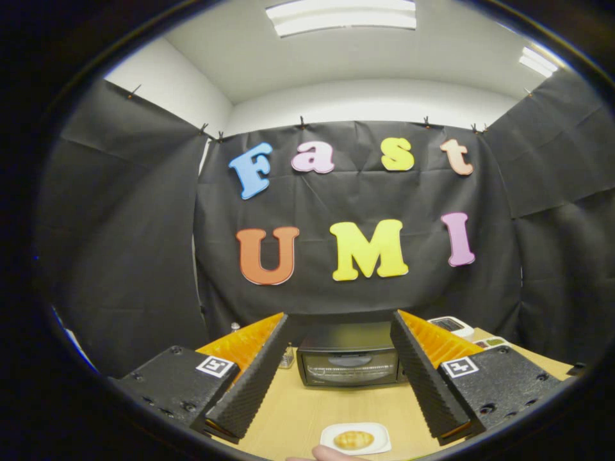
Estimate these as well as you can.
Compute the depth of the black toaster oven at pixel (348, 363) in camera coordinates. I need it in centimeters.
41.2
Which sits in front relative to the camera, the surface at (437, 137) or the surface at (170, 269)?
surface at (170, 269)
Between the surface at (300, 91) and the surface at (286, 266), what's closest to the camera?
surface at (286, 266)
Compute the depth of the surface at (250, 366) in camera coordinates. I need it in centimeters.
7.7
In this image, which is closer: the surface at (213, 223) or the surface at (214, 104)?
surface at (213, 223)
